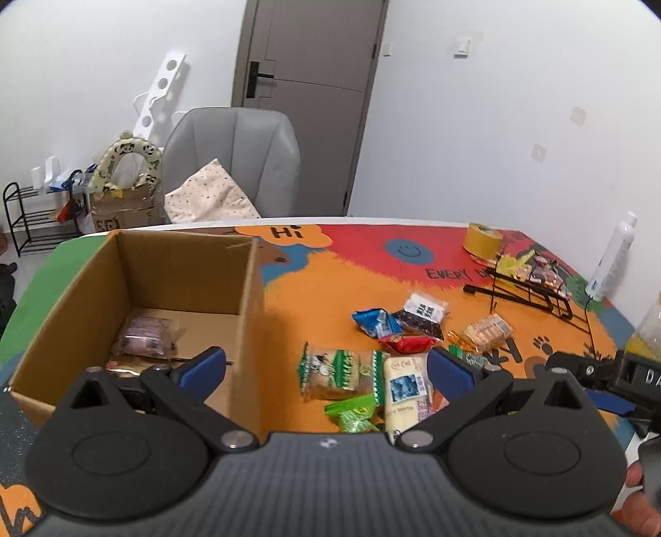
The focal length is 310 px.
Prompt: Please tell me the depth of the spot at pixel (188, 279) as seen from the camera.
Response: I'd say 30.1 centimetres.

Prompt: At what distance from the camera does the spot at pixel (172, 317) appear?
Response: Estimated at 31.0 centimetres.

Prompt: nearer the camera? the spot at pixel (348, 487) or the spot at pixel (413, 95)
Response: Closer: the spot at pixel (348, 487)

